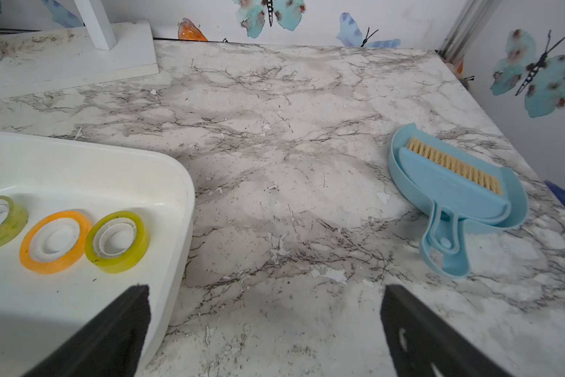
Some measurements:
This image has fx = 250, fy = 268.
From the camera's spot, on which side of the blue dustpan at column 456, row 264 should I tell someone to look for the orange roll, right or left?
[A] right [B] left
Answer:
B
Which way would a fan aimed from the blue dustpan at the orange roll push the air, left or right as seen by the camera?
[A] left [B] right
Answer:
A
